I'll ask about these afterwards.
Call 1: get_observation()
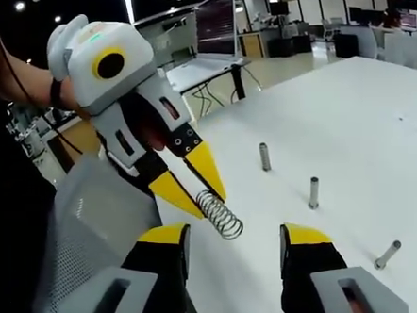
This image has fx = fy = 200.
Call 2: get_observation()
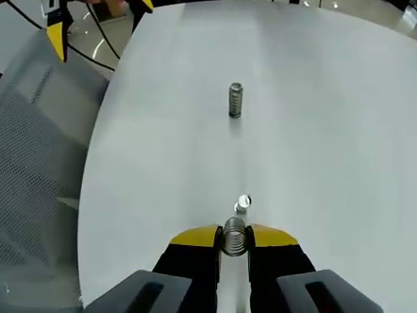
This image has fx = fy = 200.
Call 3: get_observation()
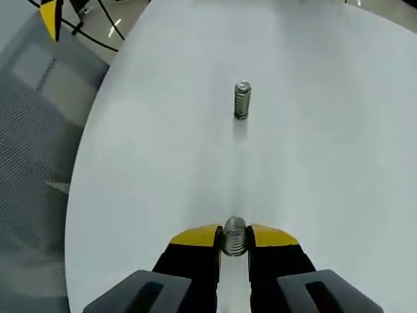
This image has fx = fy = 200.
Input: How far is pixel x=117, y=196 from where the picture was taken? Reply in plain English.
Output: The distance from the camera to pixel x=117, y=196 comes out to 0.213 metres.
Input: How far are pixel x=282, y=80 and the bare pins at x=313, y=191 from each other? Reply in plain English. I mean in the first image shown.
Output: Taking depth into account, pixel x=282, y=80 and the bare pins at x=313, y=191 are 3.069 metres apart.
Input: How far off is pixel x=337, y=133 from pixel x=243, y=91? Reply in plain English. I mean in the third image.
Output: Pixel x=243, y=91 and pixel x=337, y=133 sit about 0.134 metres from each other.
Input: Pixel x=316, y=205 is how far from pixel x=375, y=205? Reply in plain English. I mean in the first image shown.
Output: As the crow flies, pixel x=375, y=205 to pixel x=316, y=205 is 0.099 metres.
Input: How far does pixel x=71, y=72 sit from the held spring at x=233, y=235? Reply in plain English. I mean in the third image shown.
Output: Pixel x=71, y=72 lies at a distance from the held spring at x=233, y=235 of about 0.312 metres.
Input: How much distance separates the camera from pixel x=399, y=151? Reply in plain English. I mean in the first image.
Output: Along the camera's viewing axis, pixel x=399, y=151 is 0.259 metres out.
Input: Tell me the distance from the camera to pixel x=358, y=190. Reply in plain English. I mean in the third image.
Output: From the lens, pixel x=358, y=190 is about 0.181 metres away.
